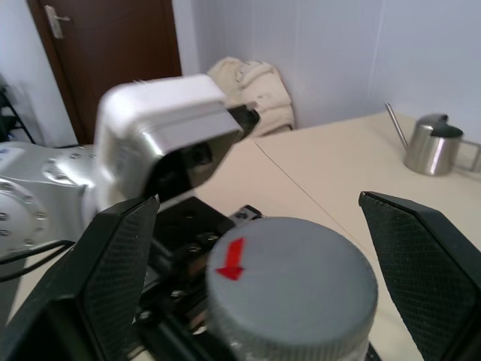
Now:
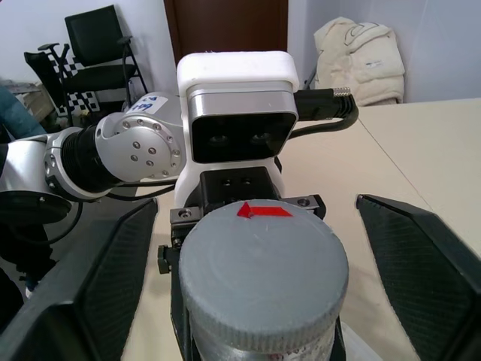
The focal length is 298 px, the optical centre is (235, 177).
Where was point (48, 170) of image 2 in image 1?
out of view
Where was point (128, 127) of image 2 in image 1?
out of view
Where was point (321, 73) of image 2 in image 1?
hidden
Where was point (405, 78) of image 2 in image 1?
[293, 107]
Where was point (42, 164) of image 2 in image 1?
out of view
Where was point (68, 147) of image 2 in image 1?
out of view
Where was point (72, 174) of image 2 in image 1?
out of view
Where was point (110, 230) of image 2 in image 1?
on the gripper
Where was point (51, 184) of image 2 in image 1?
out of view
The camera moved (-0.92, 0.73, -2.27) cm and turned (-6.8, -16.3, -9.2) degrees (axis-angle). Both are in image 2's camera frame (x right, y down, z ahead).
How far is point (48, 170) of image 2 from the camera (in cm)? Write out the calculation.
Same point in image 1: out of view, so can't triangulate
Estimated depth ≈ 23.5 cm
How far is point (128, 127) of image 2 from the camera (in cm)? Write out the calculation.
Same point in image 1: out of view, so can't triangulate
Estimated depth ≈ 20.7 cm
